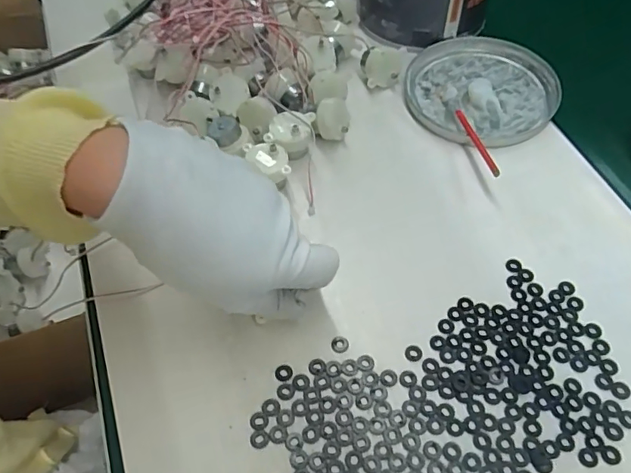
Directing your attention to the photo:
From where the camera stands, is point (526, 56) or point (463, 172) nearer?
point (463, 172)

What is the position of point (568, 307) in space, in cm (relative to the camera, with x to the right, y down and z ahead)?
(16.8, 4.7, 31.8)

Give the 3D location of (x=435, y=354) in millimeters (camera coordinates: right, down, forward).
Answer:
(76, 74, 304)

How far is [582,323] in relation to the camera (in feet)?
1.02

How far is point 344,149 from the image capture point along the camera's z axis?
411 mm

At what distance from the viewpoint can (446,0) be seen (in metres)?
0.44

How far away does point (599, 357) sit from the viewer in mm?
296

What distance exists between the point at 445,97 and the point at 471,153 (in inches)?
2.51

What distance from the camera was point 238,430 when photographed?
280mm

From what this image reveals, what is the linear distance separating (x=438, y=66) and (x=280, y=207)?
0.27 m

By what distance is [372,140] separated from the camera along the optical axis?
41.9 cm

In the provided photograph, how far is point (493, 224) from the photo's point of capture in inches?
14.37

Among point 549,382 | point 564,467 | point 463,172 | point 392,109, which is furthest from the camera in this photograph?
point 392,109

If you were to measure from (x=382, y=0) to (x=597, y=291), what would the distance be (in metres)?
0.31

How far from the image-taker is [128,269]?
0.36 meters

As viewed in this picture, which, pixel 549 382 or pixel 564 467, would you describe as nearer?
pixel 564 467

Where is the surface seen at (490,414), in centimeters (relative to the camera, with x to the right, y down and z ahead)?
(10.3, 10.5, 28.0)

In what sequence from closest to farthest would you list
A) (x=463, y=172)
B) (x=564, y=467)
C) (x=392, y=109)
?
(x=564, y=467) < (x=463, y=172) < (x=392, y=109)

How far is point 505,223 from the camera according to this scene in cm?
36.5

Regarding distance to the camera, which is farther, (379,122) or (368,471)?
(379,122)

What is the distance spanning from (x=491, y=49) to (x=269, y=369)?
0.37m

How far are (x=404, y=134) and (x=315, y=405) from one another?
238mm

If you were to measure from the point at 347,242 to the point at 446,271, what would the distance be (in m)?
0.07
